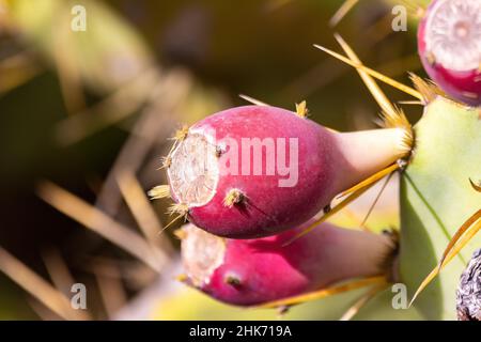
The red cactus fruit at (269, 168) is approximately 33 mm in width.
The length of the red cactus fruit at (269, 168) is about 68 mm.
